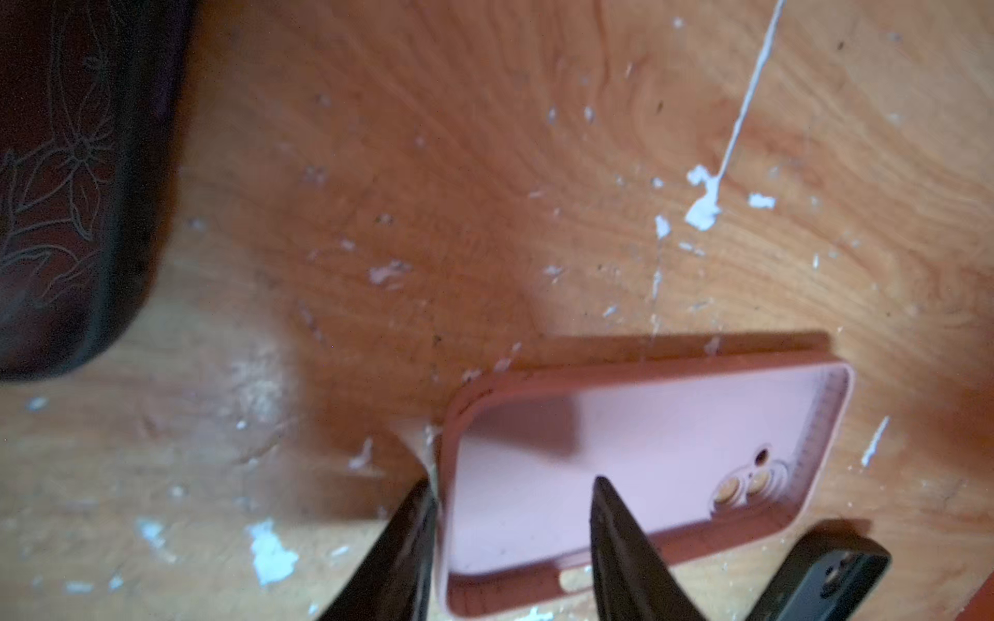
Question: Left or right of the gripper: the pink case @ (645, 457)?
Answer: Right!

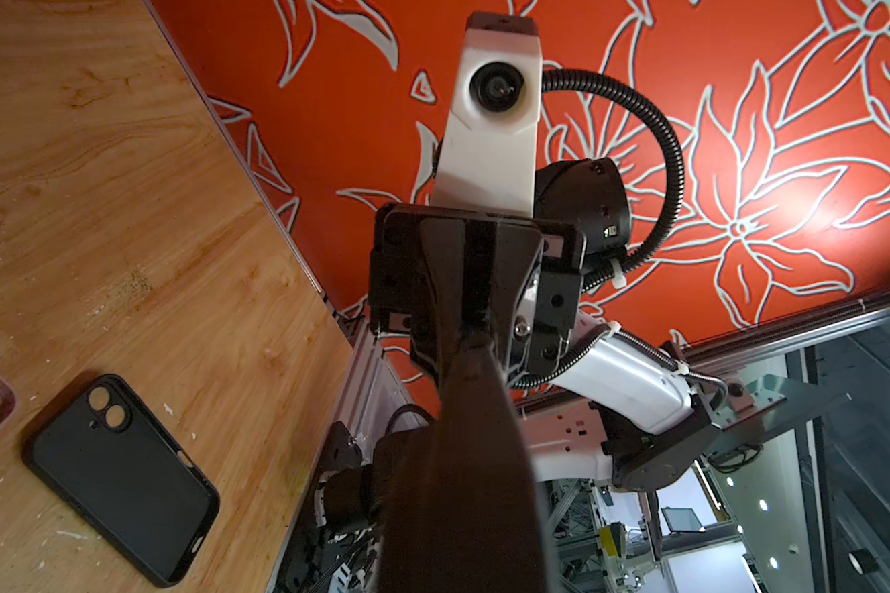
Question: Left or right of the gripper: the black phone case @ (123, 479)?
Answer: Left!

